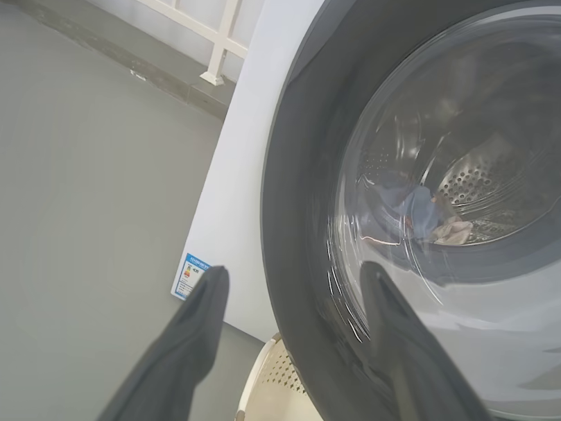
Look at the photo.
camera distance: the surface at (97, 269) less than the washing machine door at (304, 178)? No.
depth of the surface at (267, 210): The z-distance from the camera to the surface at (267, 210) is 42.3 cm.
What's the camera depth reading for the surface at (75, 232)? From where the picture was taken, the surface at (75, 232) is about 64.7 cm away.
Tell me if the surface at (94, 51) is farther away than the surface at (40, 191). Yes.
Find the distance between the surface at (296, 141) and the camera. Looking through the camera, the surface at (296, 141) is about 37.0 cm away.
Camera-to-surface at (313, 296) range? The camera's distance to the surface at (313, 296) comes out to 39.2 cm.
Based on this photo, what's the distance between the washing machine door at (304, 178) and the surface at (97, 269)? Measured in 3D, the distance from the washing machine door at (304, 178) to the surface at (97, 269) is 42.9 cm.
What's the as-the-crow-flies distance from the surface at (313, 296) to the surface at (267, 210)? The vector from the surface at (313, 296) to the surface at (267, 210) has a length of 11.7 cm.
